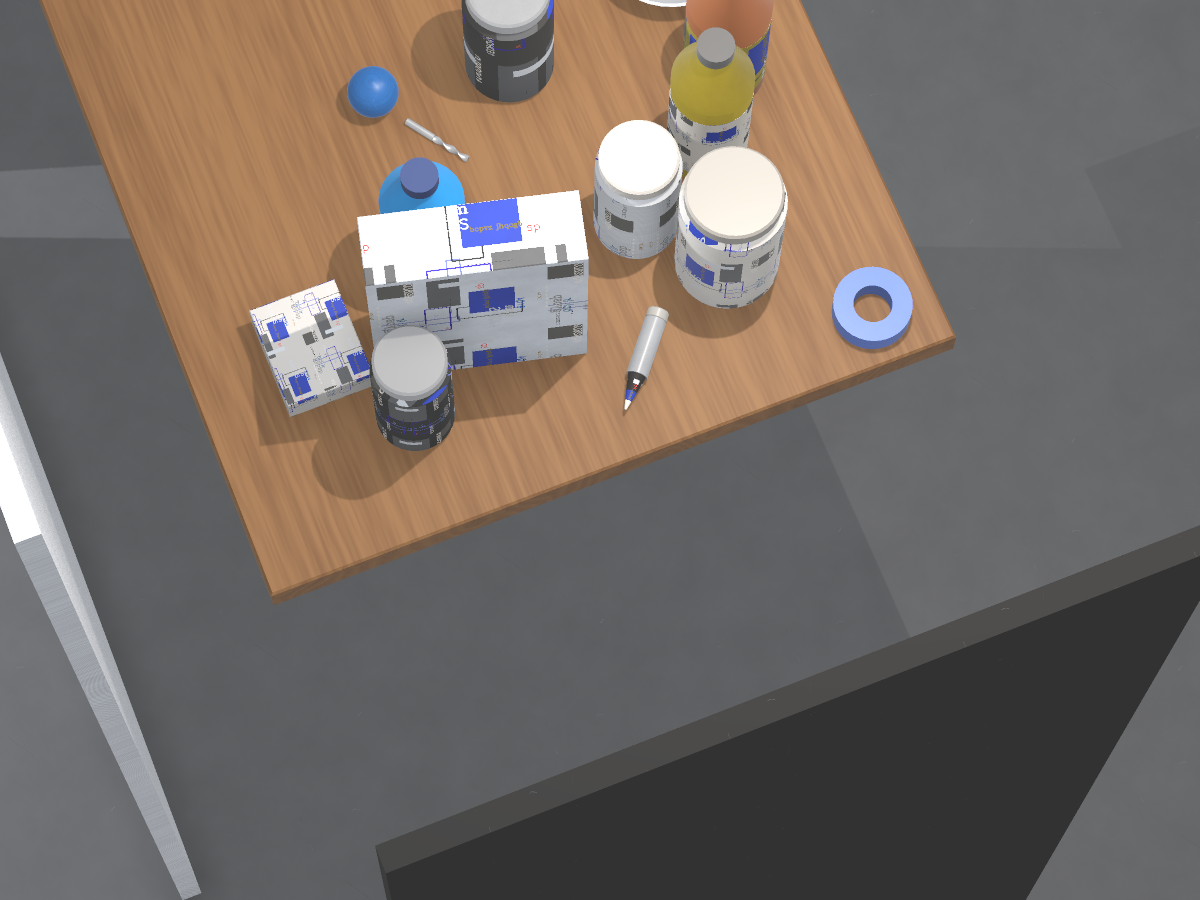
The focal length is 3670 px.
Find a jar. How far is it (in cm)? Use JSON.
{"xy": [637, 189], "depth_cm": 288.9}
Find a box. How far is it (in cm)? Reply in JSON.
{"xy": [311, 347], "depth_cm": 296.0}
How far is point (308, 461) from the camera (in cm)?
295.8
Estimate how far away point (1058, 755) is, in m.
2.966
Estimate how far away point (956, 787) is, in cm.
292.2
